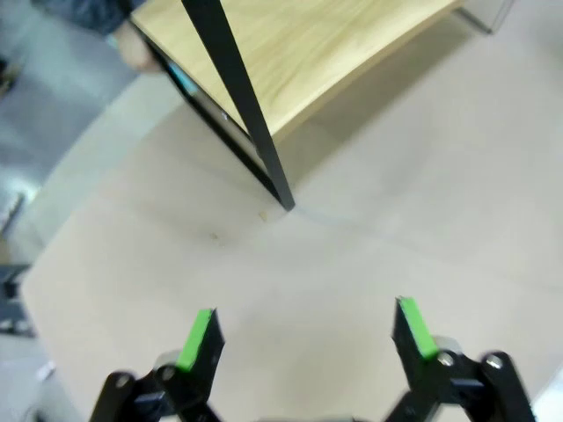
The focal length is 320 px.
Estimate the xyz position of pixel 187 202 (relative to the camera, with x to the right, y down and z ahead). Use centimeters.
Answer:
(-11.3, -1.6, 36.0)

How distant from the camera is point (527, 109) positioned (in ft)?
1.076

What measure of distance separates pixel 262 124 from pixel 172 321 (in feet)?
0.876

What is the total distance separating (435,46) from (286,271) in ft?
1.166

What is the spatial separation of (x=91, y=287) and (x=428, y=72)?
20.34 inches

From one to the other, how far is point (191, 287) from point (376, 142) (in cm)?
26.3

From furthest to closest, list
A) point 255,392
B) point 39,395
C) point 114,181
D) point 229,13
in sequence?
point 39,395, point 114,181, point 255,392, point 229,13

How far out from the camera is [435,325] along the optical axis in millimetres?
300

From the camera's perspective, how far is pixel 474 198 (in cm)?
31.9

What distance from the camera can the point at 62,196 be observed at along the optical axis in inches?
56.46

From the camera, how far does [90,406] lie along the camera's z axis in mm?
322

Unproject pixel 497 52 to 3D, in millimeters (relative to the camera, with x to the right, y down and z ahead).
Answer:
(309, -240, 348)

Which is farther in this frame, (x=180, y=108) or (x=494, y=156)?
(x=180, y=108)

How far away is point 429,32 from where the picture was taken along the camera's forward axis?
0.365 metres

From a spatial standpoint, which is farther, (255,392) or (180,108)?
(180,108)

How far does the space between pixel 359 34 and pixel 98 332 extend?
42.6cm

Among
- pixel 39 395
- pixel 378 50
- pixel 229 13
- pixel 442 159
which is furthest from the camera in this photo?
pixel 39 395

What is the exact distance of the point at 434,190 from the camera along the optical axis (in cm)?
32.7

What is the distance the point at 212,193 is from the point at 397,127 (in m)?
0.226

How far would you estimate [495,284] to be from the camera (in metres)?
0.299

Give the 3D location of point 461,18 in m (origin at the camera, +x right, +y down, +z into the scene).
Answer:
(0.267, -0.302, 0.365)

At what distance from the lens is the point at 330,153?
1.147 ft

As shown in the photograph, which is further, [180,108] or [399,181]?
[180,108]
